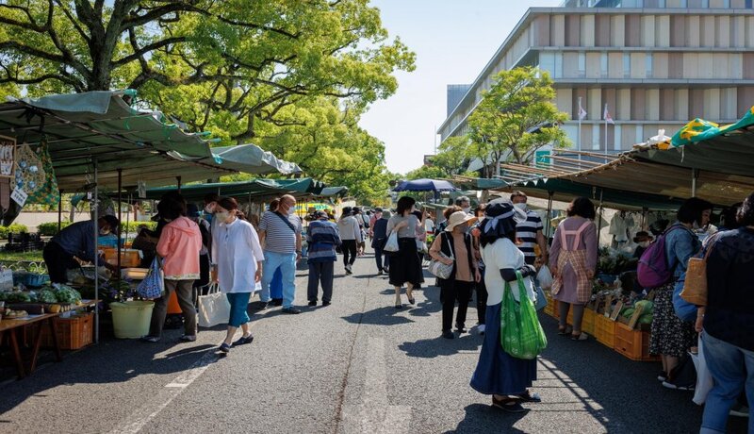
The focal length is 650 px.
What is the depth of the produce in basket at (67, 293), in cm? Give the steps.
Opposite edges: (55, 292), (81, 296)
Physical size ≈ 30.3 cm
Apparent size = √((81 − 55)² + (296 − 292)²) = 26 px
Depth = focal length × physical size ÷ apparent size = 650 × 30.3 ÷ 26 = 757.5 cm
